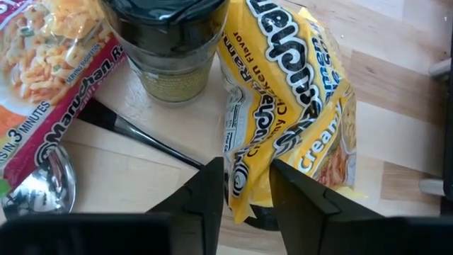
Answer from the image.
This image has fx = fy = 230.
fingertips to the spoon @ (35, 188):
109mm
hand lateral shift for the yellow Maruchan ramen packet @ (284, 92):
Right: 16mm
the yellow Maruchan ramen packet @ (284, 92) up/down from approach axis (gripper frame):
Up: 34mm
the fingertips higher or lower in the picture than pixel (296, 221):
Higher
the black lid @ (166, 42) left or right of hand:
Left
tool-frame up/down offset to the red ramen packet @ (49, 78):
Up: 40mm
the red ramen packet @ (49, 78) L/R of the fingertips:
Left
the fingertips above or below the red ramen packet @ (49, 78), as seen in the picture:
Below
